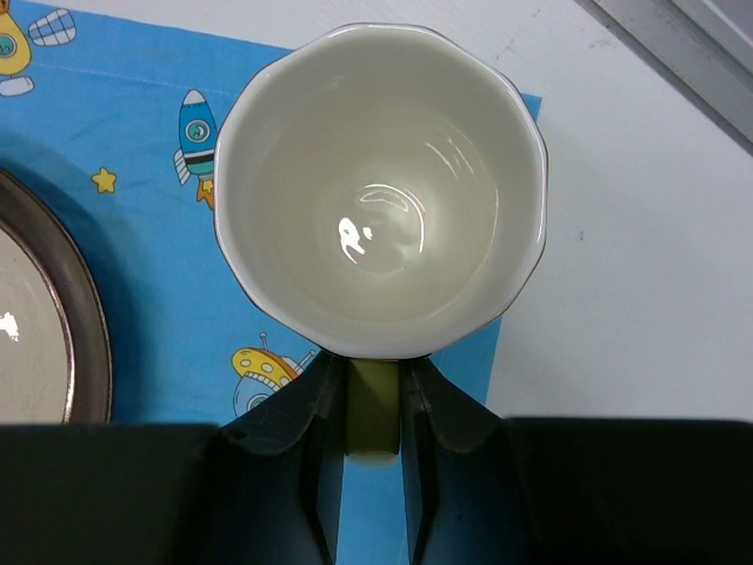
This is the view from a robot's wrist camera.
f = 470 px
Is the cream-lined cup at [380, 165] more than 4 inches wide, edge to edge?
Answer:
no
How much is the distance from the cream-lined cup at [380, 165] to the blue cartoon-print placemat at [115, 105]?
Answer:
6.5 inches
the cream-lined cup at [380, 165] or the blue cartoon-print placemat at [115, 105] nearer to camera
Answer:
the cream-lined cup
